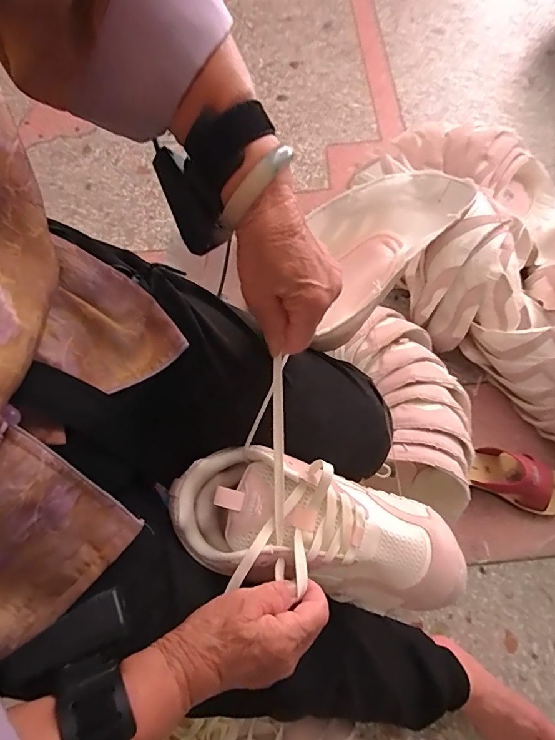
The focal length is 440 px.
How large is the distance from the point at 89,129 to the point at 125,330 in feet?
3.07

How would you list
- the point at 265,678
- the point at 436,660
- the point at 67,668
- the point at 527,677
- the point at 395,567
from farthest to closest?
the point at 527,677 → the point at 436,660 → the point at 395,567 → the point at 265,678 → the point at 67,668

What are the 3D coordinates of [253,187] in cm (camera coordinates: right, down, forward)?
(-1.5, -11.1, 29.2)

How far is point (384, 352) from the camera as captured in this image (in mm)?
672

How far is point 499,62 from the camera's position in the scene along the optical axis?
3.743 ft

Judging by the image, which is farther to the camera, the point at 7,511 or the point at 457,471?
the point at 457,471

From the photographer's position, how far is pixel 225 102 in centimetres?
28.1

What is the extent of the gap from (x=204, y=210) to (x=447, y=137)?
69.7 cm

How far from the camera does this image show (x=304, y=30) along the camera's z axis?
116.9 cm

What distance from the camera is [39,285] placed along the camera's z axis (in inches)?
9.59

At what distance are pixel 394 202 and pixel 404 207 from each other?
15mm

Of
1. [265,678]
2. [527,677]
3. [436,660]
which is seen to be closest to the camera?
[265,678]

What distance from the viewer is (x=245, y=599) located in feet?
0.91

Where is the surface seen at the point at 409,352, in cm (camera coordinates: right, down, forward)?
(19.7, -1.8, 67.0)

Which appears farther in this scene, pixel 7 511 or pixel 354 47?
pixel 354 47

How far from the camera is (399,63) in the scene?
3.749 feet

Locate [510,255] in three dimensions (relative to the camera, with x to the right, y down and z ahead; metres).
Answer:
(0.357, -0.166, 0.710)

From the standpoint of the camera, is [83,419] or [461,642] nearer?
[83,419]

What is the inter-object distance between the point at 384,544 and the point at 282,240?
9.55 inches

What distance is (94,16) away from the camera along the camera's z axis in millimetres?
272

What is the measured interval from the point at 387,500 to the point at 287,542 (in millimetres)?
106

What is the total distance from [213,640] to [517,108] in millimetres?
1246

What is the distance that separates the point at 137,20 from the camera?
0.27 m
